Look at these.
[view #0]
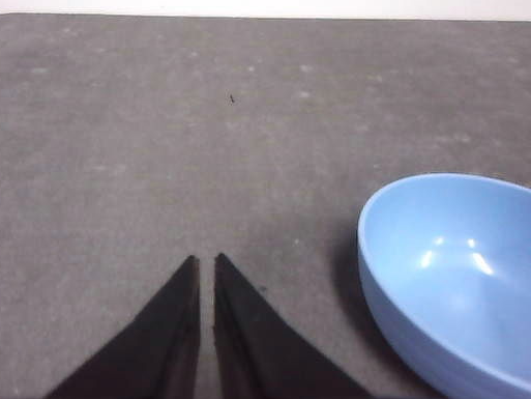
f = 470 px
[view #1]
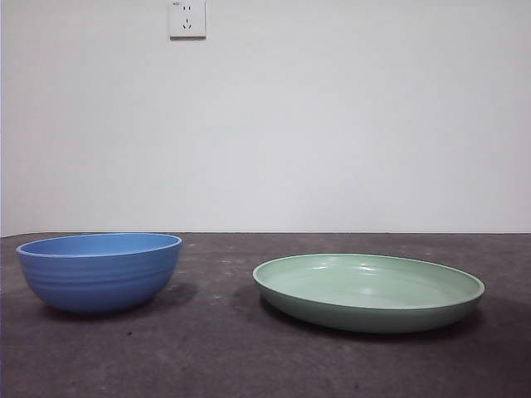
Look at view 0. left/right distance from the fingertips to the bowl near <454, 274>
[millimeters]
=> right 141 millimeters
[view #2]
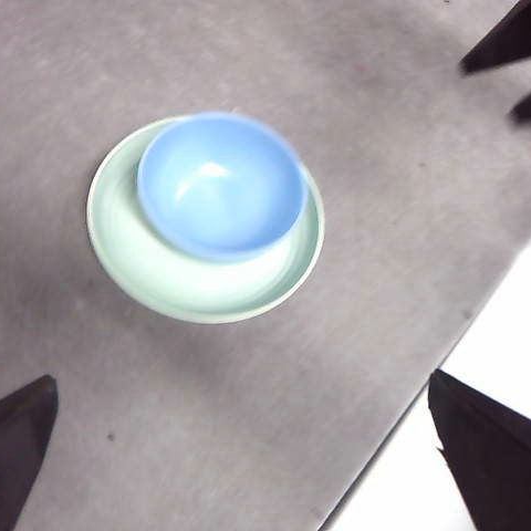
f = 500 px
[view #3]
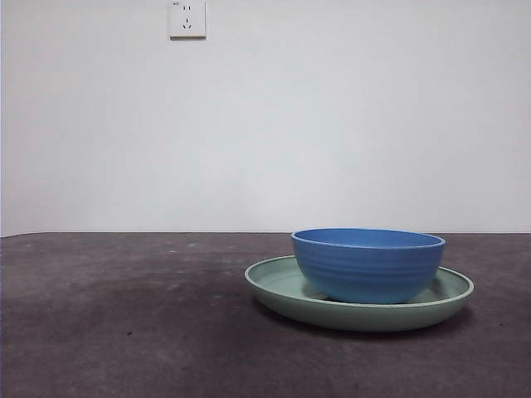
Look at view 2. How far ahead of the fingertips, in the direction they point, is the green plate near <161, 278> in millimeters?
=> roughly 278 millimeters
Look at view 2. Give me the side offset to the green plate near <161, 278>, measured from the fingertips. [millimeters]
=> left 70 millimeters
